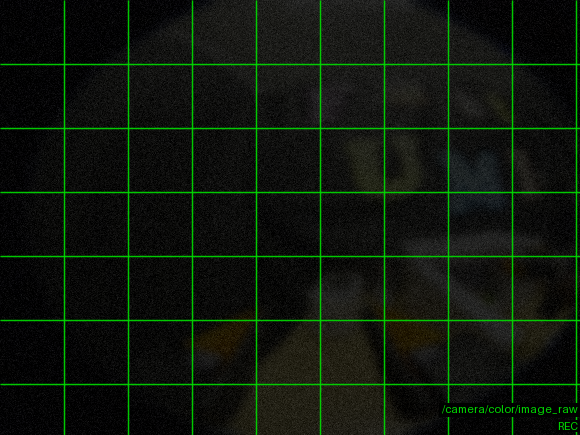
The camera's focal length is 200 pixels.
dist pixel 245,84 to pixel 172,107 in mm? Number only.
742
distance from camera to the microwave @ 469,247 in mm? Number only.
349
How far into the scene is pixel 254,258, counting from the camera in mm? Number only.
888
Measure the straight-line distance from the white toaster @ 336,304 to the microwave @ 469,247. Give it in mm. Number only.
412
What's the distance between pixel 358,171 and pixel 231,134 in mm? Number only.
652
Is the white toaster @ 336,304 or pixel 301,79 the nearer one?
white toaster @ 336,304
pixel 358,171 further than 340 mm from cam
Yes.
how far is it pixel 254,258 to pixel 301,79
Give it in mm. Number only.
2703
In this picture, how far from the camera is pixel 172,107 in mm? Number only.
561
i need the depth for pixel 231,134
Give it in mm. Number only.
872
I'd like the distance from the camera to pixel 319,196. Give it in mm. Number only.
833
